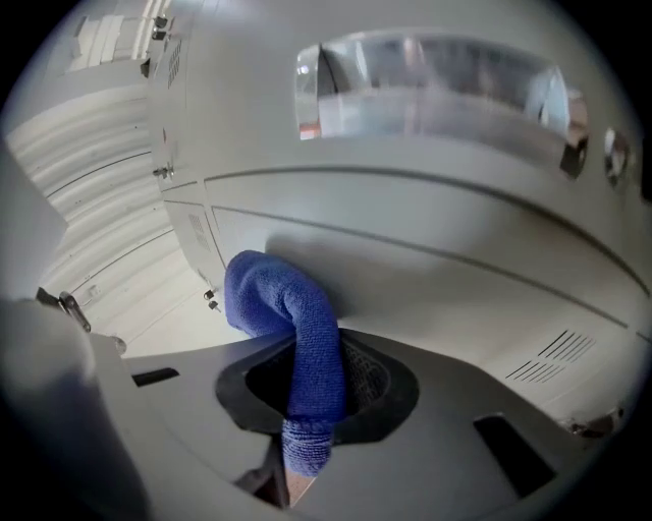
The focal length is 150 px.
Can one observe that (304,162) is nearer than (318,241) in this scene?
Yes

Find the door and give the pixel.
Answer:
[438, 274]

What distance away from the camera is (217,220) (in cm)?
15.3

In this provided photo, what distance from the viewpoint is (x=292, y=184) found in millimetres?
78

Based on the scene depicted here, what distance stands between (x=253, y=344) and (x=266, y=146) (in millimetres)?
113

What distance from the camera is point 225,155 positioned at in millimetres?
94

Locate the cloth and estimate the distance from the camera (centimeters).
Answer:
(301, 338), 8.3 centimeters

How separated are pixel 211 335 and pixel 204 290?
27.27 inches

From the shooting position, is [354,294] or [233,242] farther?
[233,242]

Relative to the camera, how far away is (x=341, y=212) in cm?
7.2

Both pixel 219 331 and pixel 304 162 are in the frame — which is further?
pixel 219 331

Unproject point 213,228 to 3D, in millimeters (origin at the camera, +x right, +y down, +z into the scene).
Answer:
(-144, -38, 172)

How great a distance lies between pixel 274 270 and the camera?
10.5 cm

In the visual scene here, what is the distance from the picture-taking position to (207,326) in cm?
158.4

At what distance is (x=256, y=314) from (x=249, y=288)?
2.2 centimetres

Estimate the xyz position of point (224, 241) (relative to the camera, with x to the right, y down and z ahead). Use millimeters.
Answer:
(-123, -20, 168)

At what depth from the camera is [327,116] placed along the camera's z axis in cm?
5.1

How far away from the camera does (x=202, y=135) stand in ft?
0.321
